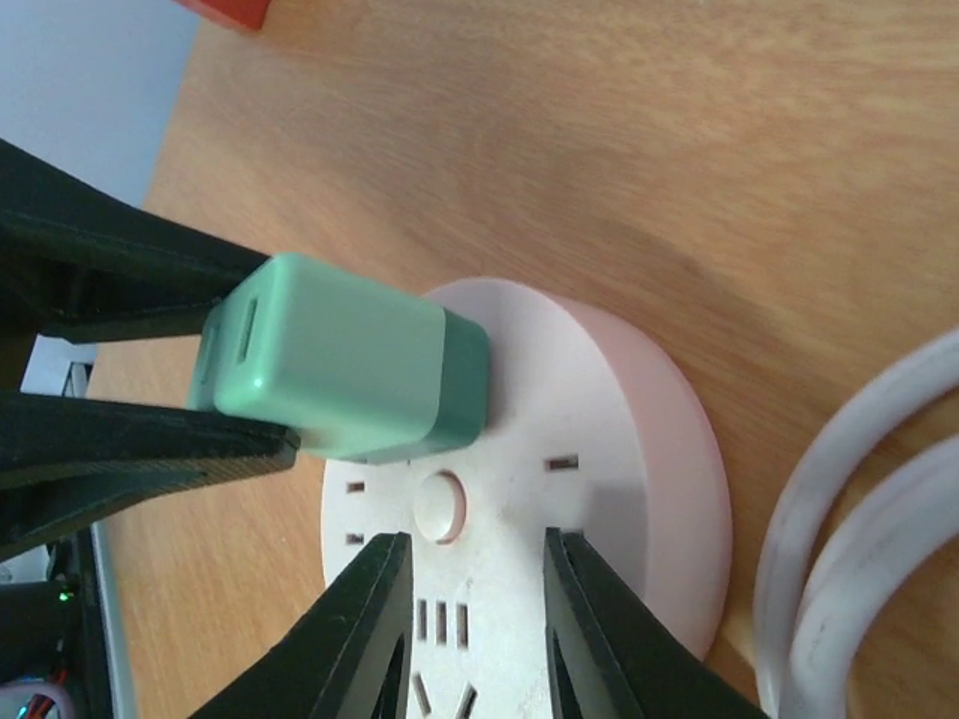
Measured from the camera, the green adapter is 3.6 inches away.
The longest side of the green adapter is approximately 2.2 inches.
